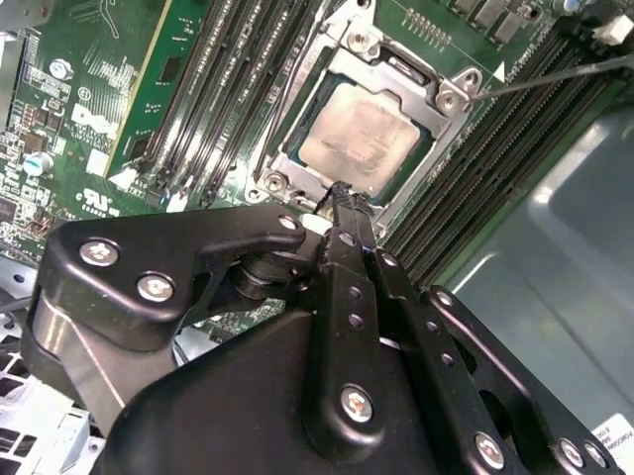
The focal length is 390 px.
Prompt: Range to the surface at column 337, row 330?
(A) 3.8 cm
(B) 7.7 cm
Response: B

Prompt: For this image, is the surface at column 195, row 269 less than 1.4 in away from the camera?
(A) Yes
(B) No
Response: B

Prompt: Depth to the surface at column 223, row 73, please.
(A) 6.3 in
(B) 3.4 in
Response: A

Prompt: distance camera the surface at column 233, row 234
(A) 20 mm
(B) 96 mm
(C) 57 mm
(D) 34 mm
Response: B

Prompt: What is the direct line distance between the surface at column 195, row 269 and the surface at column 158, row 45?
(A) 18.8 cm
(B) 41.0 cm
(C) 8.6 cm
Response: C

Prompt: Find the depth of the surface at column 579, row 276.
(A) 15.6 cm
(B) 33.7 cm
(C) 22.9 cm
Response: A

